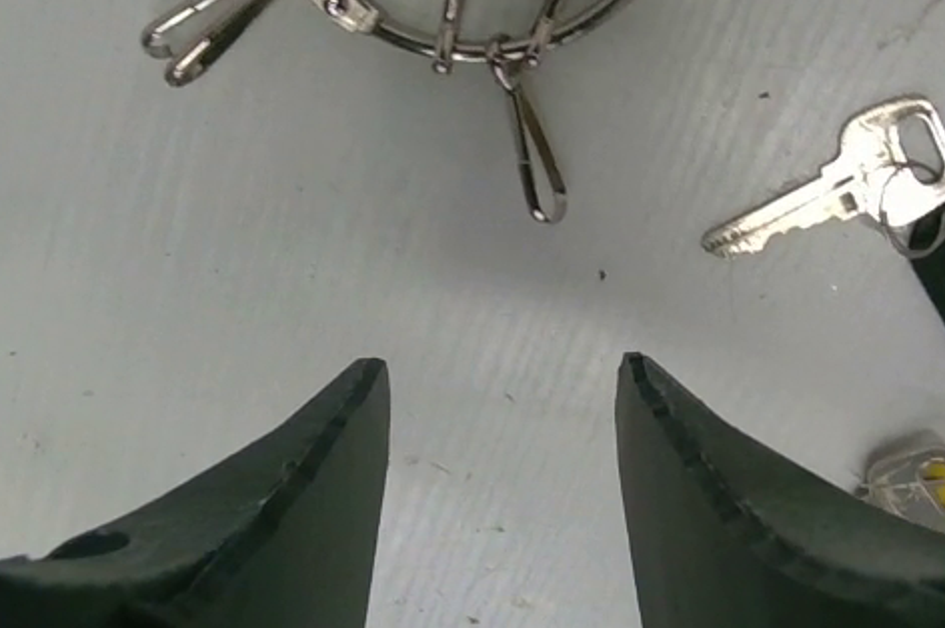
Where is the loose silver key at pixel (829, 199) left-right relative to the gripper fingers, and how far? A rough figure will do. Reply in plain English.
It's 7 cm right.
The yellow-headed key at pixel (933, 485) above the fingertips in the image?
No.
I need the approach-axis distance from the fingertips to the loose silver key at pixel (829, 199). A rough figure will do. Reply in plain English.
About 4 cm.
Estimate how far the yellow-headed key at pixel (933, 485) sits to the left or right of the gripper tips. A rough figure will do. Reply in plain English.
Maybe 10 cm right.
